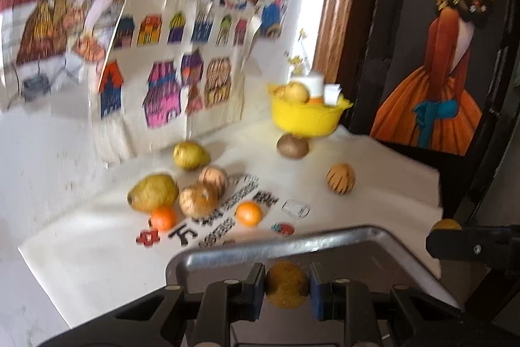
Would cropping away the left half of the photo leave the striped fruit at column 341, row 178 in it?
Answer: yes
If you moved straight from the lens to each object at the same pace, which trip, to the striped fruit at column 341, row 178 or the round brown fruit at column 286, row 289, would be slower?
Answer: the striped fruit
